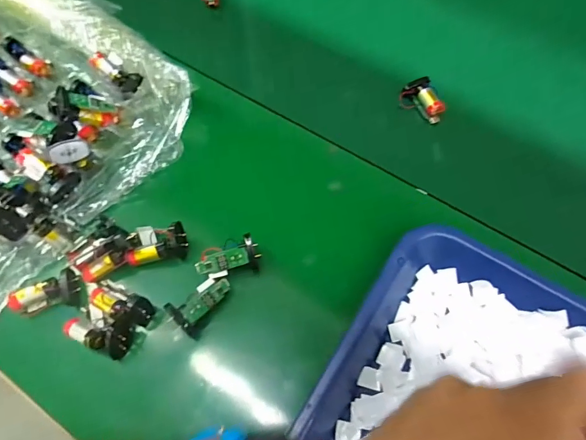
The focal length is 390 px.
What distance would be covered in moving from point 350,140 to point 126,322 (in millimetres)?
496

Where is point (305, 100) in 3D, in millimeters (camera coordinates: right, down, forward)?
(24, -227, 747)

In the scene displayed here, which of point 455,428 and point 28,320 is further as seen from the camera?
point 28,320

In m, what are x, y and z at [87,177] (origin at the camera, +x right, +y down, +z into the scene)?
(-0.192, -0.040, 0.372)

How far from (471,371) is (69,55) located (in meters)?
0.53

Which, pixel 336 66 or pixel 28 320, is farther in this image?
pixel 336 66

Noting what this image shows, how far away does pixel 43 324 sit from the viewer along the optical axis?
338 mm

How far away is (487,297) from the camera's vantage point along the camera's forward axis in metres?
0.33

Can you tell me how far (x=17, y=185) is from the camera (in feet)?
1.14

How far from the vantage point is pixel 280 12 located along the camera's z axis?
0.74m

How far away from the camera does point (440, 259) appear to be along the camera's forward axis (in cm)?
34.3

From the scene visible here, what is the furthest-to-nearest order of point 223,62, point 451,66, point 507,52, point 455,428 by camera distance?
point 223,62
point 451,66
point 507,52
point 455,428

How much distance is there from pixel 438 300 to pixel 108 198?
320 mm

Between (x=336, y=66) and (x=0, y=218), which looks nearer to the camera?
(x=0, y=218)

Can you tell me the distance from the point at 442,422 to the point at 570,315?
8.22 inches

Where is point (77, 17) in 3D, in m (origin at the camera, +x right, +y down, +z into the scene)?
(-0.238, -0.224, 0.438)

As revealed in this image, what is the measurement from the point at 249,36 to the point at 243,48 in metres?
0.03

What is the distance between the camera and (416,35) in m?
0.59

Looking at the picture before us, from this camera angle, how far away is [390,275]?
0.32 meters

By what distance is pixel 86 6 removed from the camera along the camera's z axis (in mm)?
438

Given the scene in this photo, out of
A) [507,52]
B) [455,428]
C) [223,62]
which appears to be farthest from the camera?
[223,62]

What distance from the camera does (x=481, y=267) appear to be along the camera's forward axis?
333mm

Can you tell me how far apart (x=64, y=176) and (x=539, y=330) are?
16.67 inches
